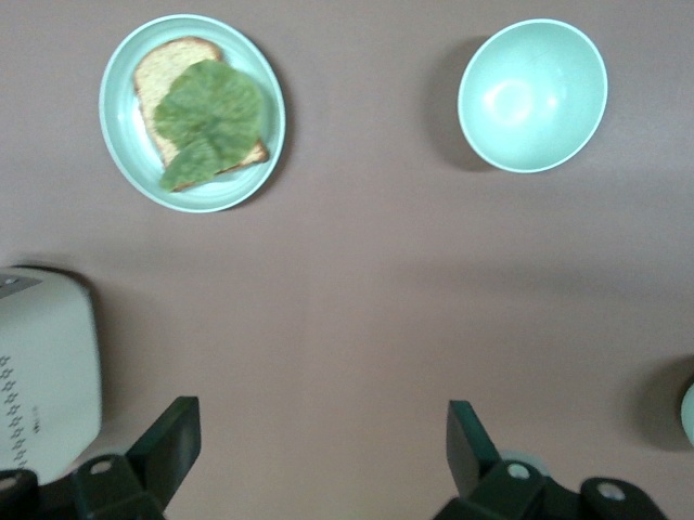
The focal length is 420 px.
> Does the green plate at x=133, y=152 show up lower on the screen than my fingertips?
No.
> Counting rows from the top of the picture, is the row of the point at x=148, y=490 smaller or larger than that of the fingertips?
The row number is larger for the point at x=148, y=490.
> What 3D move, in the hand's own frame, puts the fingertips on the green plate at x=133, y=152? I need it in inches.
Measured from the fingertips in the end effector's frame, the green plate at x=133, y=152 lies 9.0 in left, 6.3 in up and 12.2 in forward.
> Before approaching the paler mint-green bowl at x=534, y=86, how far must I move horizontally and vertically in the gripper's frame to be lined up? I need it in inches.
The gripper should go 7.7 in right and 8.6 in up.
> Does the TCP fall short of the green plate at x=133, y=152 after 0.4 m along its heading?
No.
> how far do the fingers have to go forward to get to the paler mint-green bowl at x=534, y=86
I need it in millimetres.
Close to 278 mm.
